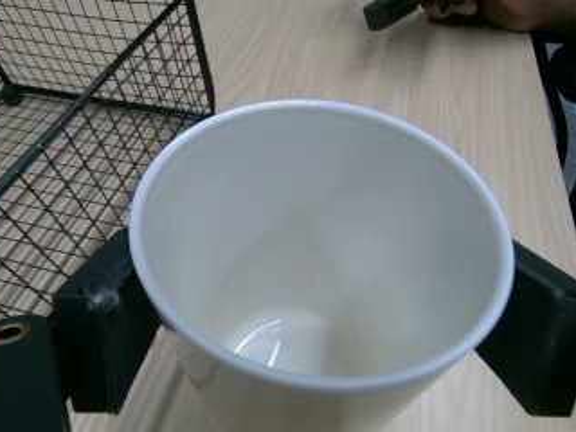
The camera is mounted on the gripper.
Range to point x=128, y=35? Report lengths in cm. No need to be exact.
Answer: Around 40 cm
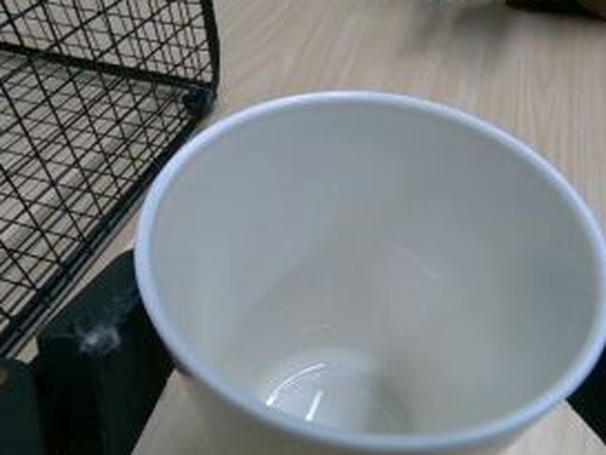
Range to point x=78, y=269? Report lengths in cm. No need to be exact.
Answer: Around 19 cm
